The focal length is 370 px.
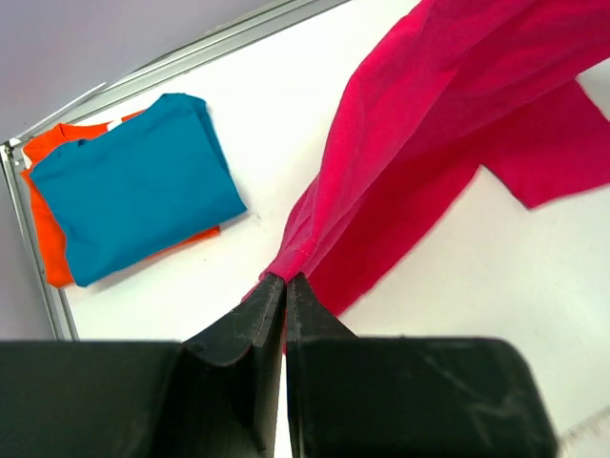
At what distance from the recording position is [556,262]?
48.3cm

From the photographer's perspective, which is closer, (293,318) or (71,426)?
(71,426)

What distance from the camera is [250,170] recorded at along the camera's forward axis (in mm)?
551

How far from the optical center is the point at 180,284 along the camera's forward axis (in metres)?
0.51

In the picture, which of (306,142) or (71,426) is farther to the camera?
(306,142)

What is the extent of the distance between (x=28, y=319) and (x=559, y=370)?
27.49 inches

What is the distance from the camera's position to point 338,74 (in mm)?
588

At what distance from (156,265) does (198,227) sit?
8.9 cm

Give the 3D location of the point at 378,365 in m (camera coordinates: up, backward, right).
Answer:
(-0.012, -0.033, 0.007)

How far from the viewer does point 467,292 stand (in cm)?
48.1

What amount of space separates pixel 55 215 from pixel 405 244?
477 mm

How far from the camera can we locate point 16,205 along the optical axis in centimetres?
57.8

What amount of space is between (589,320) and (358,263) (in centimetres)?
29.5

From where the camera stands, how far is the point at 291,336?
0.276 feet

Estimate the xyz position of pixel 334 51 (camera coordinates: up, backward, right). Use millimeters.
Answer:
(299, -603, 54)

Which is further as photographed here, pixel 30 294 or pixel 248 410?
pixel 30 294

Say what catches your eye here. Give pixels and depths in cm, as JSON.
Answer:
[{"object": "orange t-shirt", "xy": [47, 234], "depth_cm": 50.6}, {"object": "metal rail", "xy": [192, 52], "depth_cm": 62.1}]

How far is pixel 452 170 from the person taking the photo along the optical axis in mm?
522
